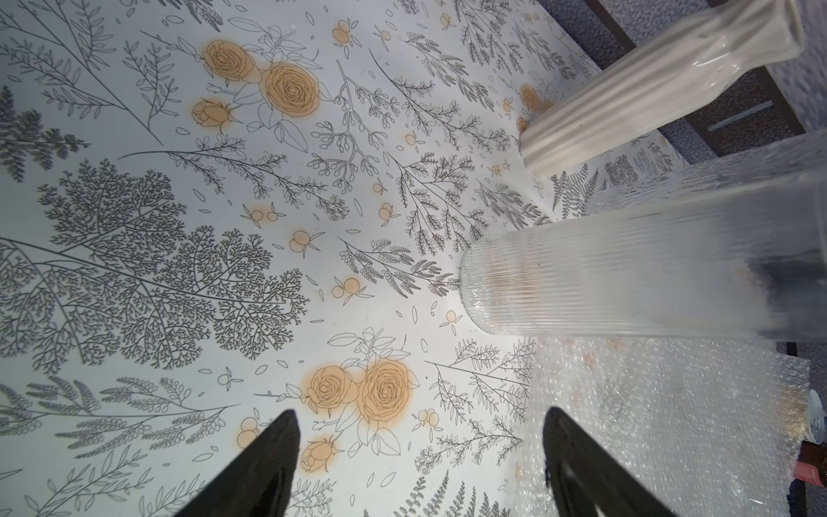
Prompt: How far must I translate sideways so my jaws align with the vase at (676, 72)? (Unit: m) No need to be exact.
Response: right: 0.17 metres

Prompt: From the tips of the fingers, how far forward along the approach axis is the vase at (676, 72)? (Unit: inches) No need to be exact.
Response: approximately 6 inches

